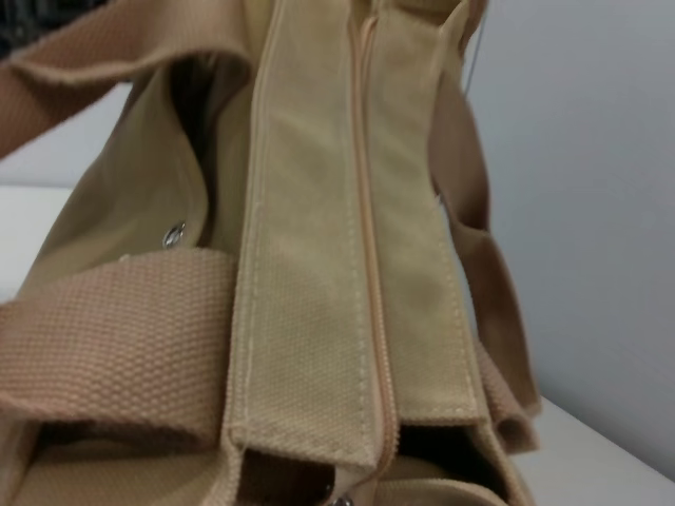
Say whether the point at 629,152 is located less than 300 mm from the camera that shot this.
no
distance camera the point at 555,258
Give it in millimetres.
520 mm
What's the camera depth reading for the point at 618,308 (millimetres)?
480 mm
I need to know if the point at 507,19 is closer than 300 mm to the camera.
no
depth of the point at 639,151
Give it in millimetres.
461 mm
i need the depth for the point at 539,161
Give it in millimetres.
527 mm
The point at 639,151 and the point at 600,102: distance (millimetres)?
50 mm
